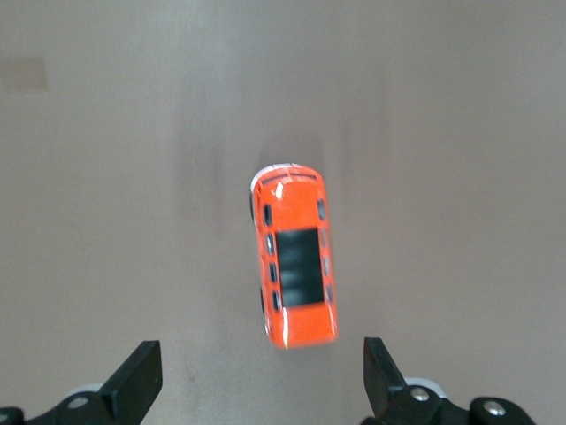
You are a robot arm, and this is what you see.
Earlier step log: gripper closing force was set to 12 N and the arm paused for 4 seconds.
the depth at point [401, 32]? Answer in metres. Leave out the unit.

0.271

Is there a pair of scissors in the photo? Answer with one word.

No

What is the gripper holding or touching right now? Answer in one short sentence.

The gripper isn't holding or touching anything.

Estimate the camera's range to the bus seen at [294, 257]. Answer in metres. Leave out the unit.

0.208

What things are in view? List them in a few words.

Toy vehicle, gripper fingers, grey surface

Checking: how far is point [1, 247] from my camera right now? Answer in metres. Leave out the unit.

0.243

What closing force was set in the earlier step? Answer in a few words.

12 N

